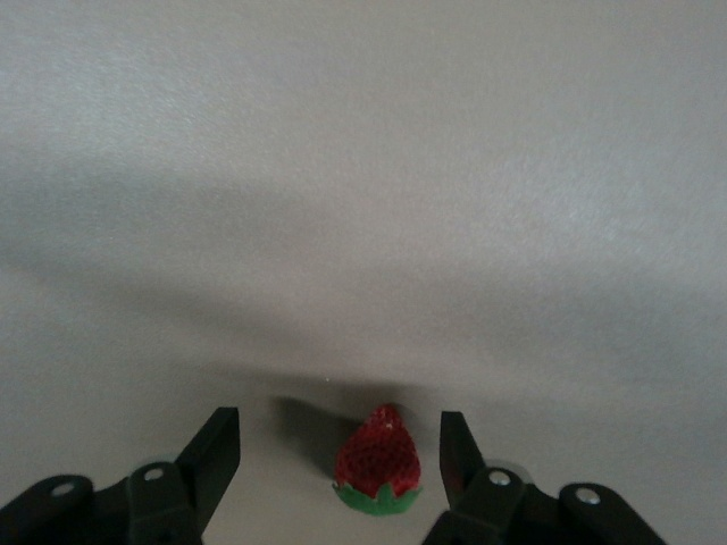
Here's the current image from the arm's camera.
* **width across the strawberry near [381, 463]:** 3.2 cm
